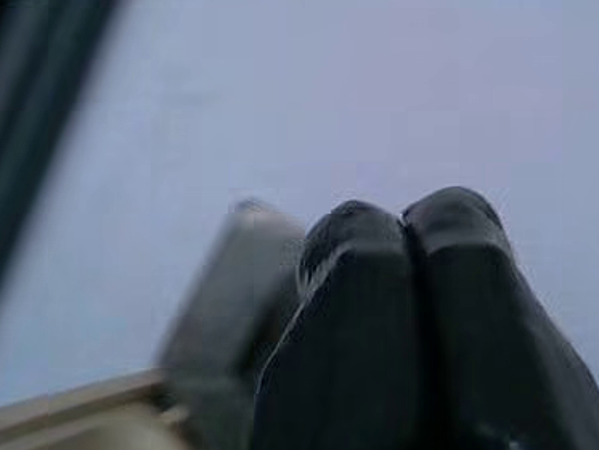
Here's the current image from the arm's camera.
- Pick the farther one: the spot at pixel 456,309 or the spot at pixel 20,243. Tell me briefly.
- My answer is the spot at pixel 20,243.
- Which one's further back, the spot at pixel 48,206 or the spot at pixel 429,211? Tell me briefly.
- The farther one is the spot at pixel 48,206.
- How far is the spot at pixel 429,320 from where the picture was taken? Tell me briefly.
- Estimated at 70 mm.
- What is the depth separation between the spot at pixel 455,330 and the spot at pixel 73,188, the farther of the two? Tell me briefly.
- About 779 mm.
